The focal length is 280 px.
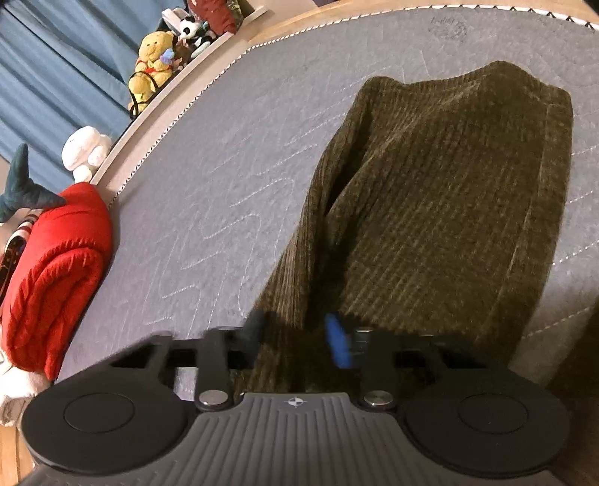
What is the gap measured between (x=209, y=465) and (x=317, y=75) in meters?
0.472

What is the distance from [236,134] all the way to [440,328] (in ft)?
1.448

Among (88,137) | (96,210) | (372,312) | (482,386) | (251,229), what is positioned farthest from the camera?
(88,137)

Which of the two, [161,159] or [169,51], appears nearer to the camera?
[161,159]

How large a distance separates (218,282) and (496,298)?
0.232 m

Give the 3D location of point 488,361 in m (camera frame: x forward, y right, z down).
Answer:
(0.066, 0.057, 0.033)

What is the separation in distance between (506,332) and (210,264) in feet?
0.882

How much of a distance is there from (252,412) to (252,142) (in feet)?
1.269

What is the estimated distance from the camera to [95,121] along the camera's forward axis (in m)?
1.231

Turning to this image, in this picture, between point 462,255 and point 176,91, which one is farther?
point 176,91

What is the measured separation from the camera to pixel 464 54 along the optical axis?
21.2 centimetres

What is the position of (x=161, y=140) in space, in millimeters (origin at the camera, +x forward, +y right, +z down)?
(979, -566, -459)

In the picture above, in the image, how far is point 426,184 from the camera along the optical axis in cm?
13.7

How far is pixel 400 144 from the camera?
0.466 ft

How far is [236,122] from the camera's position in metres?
0.486

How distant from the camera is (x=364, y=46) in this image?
35.0 centimetres

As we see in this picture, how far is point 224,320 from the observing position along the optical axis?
23.3 cm

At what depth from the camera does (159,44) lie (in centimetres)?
88.2

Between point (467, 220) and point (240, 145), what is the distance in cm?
36.4

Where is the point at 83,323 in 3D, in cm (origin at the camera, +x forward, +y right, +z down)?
(57.1, -58.0, 18.9)

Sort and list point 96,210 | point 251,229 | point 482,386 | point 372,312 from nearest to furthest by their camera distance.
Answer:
1. point 482,386
2. point 372,312
3. point 251,229
4. point 96,210

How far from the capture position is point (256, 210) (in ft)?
0.926

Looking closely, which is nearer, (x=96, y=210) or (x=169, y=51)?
(x=96, y=210)
